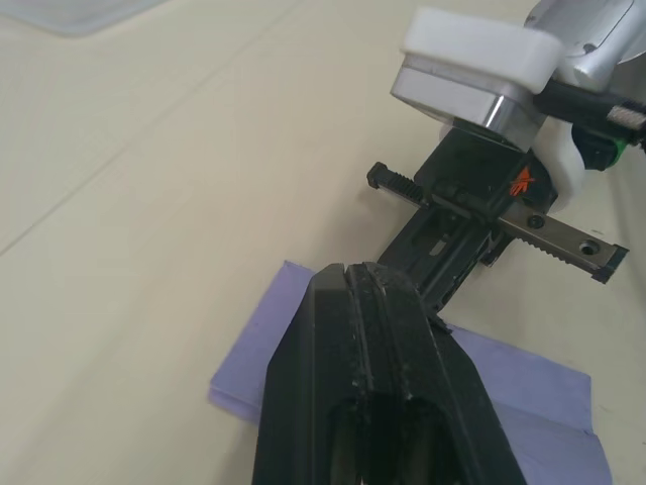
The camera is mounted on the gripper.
Question: For my depth test, please say which of the point at 505,223 and the point at 604,411 is the farther object.
Answer: the point at 604,411

Question: Which sits closer to the camera, the point at 458,93 or the point at 548,398, in this frame?
Answer: the point at 458,93

Question: Identify whichever of the point at 260,289 and the point at 574,54 lies farther from the camera.
Answer: the point at 260,289

